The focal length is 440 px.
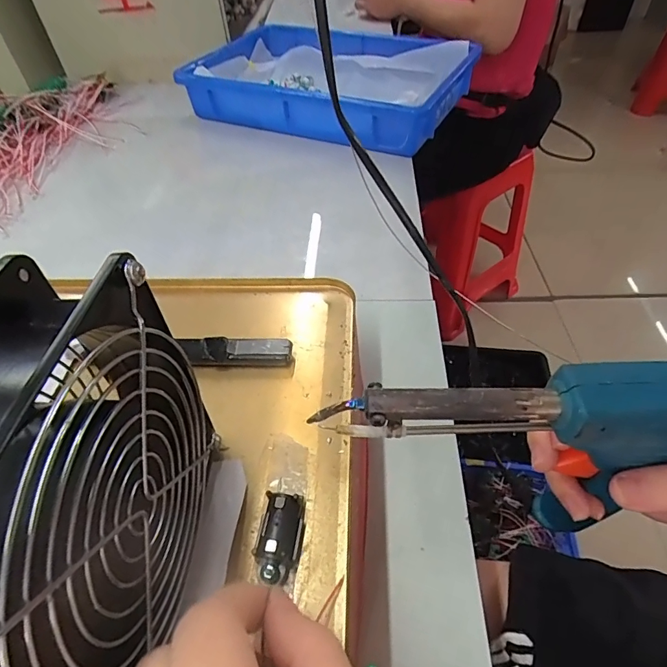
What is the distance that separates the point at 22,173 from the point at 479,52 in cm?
61.4

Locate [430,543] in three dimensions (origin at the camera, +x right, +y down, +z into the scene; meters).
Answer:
(0.054, 0.118, 0.246)

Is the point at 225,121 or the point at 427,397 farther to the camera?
the point at 225,121

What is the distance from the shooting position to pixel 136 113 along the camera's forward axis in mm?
663

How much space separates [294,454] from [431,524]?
9.6cm

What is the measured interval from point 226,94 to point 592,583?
67.8 cm

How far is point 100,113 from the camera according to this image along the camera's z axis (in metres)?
0.665

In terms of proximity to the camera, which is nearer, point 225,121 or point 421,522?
point 421,522

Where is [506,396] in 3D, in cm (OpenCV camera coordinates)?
(7.1, 2.6, 18.0)

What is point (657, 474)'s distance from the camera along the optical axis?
0.644 feet

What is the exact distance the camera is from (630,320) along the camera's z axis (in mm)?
1473

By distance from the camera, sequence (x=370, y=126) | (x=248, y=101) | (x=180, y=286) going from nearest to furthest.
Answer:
(x=180, y=286) < (x=370, y=126) < (x=248, y=101)

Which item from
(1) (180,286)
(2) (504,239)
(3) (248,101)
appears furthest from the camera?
(2) (504,239)

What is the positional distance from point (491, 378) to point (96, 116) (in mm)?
1041

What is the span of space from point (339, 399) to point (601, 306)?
1.491 metres

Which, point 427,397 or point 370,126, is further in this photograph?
point 370,126

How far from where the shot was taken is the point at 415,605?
22.9 centimetres

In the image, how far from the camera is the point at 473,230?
1.204 meters

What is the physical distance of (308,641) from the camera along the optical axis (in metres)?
0.137

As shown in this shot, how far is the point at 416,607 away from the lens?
228 mm

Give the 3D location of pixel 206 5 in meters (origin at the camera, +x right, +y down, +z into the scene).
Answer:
(-0.195, -0.506, 0.678)

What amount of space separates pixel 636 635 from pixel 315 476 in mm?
329

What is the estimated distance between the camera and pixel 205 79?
58.0cm
